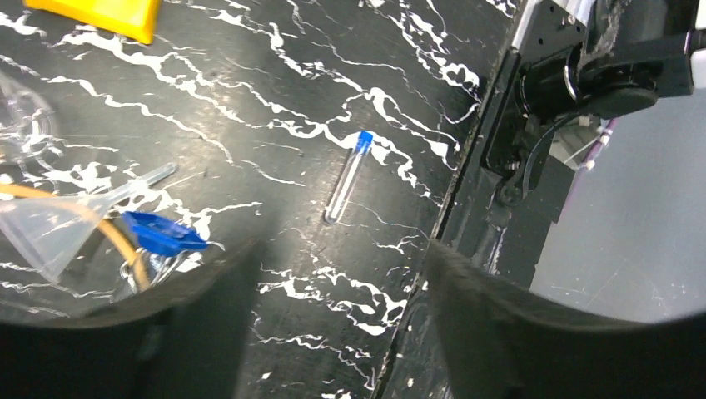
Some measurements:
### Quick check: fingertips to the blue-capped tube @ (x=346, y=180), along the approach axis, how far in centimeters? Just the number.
13.4

